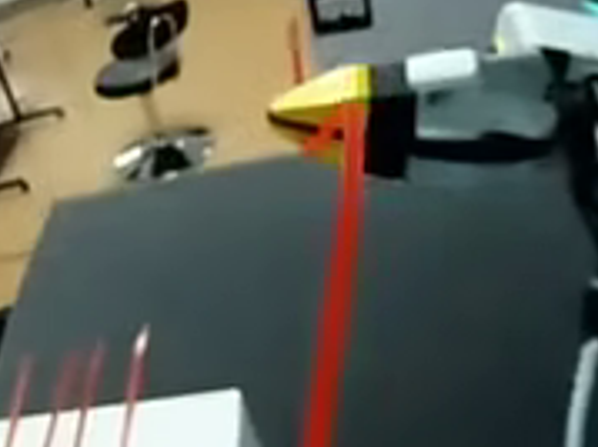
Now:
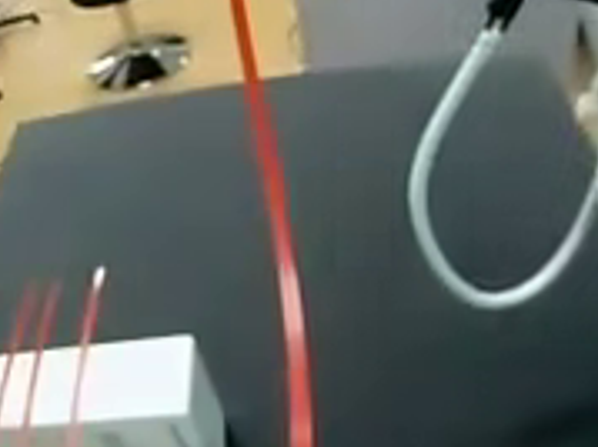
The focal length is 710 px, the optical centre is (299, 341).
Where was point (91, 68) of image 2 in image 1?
[117, 160]
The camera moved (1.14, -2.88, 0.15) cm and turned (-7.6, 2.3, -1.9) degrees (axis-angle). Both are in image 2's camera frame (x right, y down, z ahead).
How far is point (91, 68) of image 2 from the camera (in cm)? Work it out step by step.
Same point in image 1: (117, 160)
Lens distortion: too large to triangulate
Depth ≈ 244.3 cm
